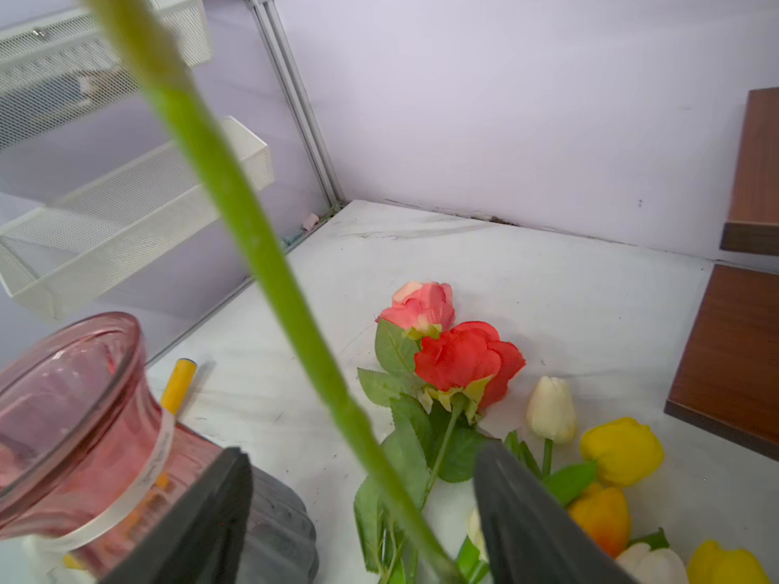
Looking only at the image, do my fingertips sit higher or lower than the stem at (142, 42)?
In the image, the fingertips appear lower than the stem at (142, 42).
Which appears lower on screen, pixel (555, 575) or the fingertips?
Pixel (555, 575) is lower in the shot.
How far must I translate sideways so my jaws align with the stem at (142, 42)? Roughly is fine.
Roughly 0.03 meters left for the stem at (142, 42).
